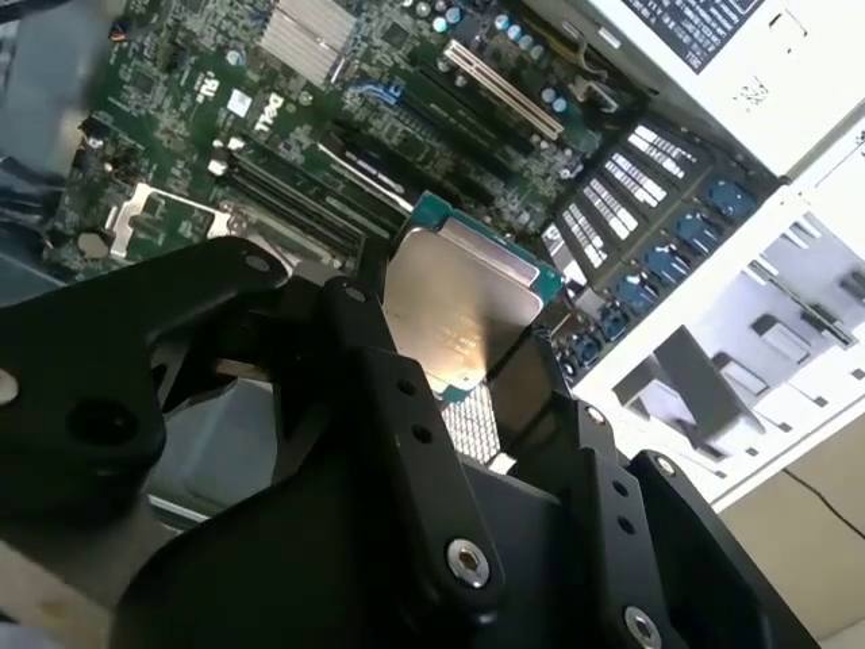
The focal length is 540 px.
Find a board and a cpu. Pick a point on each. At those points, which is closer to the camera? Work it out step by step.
Board: at (203, 81), depth ~ 32.9 cm
Cpu: at (465, 299), depth ~ 14.4 cm
Comparison: 14.4 < 32.9
Answer: cpu
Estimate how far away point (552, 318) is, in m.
0.308
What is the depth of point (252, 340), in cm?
10.6
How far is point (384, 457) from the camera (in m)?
0.073
